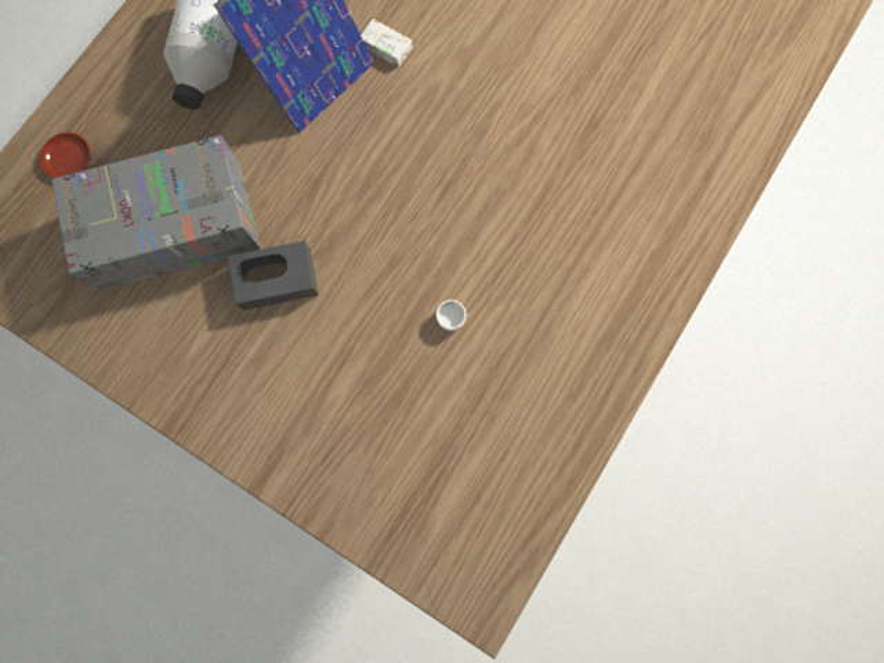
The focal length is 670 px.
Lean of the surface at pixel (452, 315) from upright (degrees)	89
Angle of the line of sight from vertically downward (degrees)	11
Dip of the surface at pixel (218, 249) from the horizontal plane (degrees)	90
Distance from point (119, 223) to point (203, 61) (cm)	20
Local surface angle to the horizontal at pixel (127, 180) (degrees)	0
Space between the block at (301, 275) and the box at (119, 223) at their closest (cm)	1
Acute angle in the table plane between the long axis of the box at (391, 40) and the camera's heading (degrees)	59
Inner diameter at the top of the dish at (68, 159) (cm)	5
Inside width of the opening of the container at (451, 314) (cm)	3
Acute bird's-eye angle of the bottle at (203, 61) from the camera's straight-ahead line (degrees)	9
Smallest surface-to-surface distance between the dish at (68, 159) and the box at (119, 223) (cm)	3
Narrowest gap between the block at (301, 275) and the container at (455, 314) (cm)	13
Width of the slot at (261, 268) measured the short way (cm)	3
